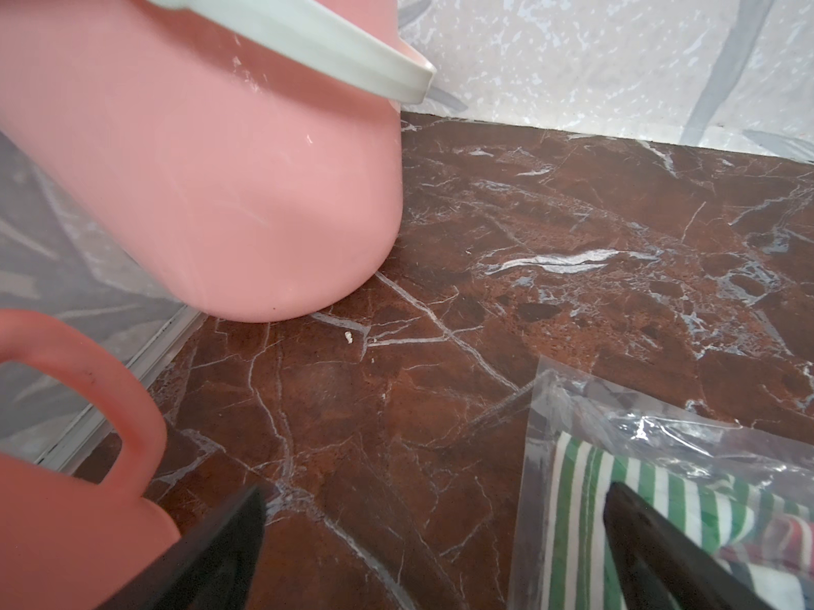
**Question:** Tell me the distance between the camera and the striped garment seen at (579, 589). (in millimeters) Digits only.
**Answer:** 131

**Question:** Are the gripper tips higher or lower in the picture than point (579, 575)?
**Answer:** higher

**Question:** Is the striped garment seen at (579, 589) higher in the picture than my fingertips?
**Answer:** no

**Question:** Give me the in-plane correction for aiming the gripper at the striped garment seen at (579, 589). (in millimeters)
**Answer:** right: 56, down: 61

